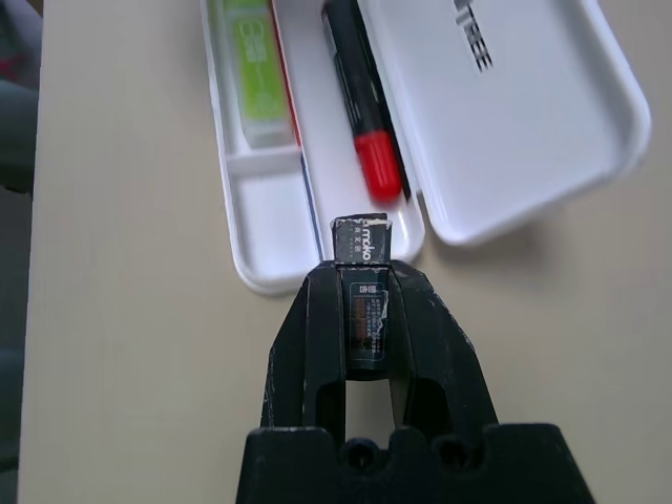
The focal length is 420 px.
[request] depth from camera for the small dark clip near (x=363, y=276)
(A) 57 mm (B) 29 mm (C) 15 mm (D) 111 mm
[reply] D
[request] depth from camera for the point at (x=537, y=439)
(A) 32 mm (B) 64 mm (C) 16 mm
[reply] B
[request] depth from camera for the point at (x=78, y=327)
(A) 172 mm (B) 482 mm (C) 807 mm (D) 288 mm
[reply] A
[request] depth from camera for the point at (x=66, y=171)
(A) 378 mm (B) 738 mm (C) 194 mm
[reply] C
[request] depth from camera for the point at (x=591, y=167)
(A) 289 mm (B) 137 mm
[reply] B
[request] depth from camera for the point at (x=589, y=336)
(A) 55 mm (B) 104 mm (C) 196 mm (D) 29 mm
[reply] C
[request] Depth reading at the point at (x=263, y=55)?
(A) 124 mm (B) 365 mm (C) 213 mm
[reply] C
